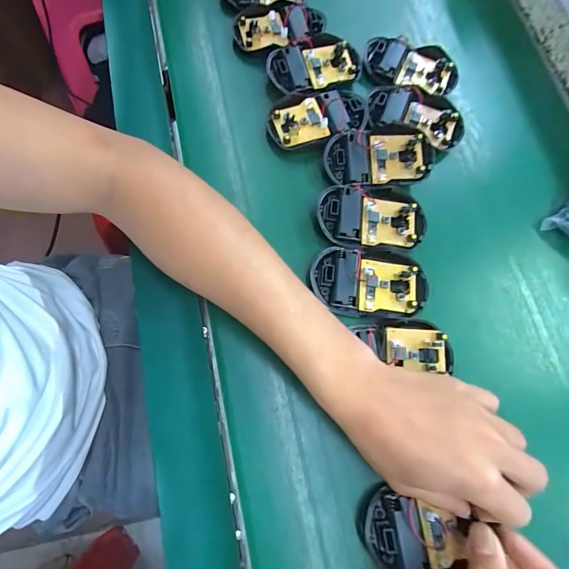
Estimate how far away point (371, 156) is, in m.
0.315
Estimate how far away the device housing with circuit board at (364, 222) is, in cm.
31.4
